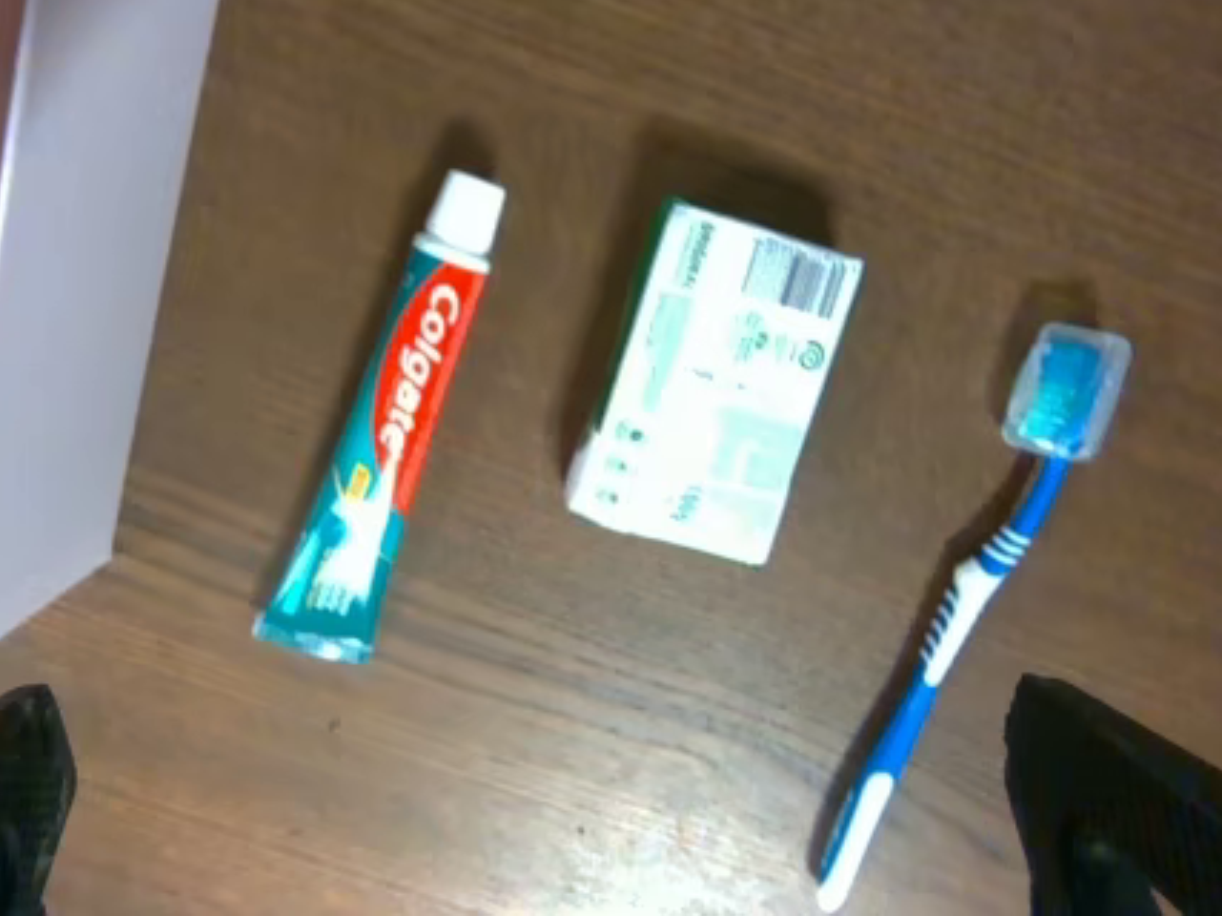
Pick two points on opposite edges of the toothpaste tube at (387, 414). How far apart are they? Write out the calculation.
Actual size ≈ 14.3 cm
Opposite edges: (309, 651), (467, 176)
Size in pixels = √((467 − 309)² + (651 − 176)²) = 501 px
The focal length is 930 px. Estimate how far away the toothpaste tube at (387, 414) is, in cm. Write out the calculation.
Distance = focal length × actual size / size in pixels = 930 × 14.3 / 501 = 26.5 cm
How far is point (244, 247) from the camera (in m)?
0.265
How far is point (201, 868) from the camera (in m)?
0.291
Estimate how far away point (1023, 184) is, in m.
0.262
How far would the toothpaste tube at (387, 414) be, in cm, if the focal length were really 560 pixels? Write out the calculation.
Distance = focal length × actual size / size in pixels = 560 × 14.3 / 501 = 16.0 cm
